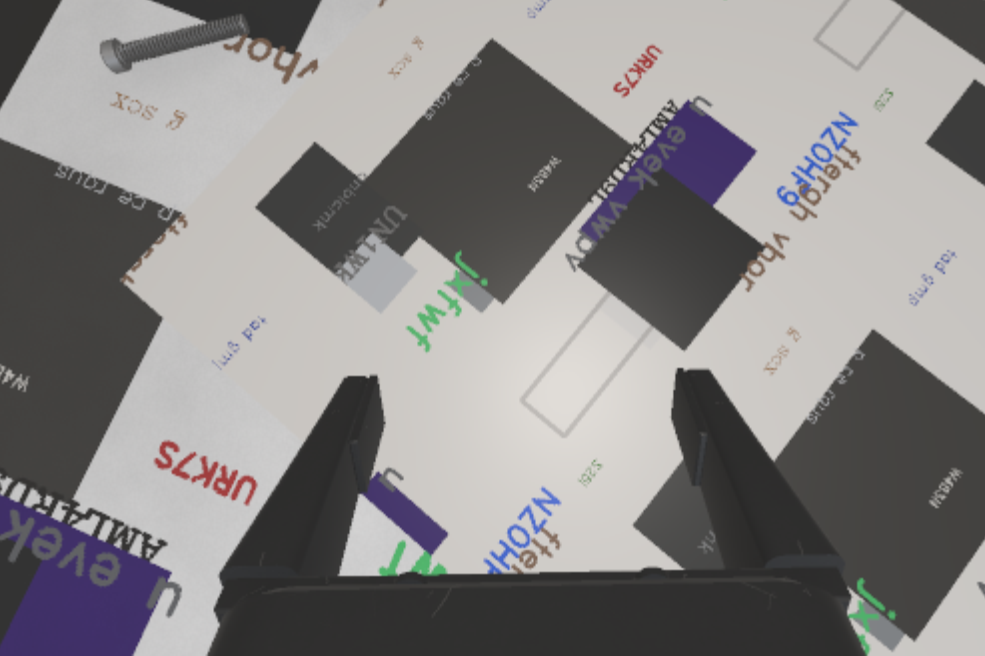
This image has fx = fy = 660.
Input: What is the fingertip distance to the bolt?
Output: roughly 0.148 m
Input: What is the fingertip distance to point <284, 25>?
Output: roughly 0.137 m
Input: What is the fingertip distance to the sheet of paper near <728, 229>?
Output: roughly 0.080 m
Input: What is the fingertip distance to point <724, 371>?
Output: roughly 0.063 m
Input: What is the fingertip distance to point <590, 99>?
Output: roughly 0.094 m
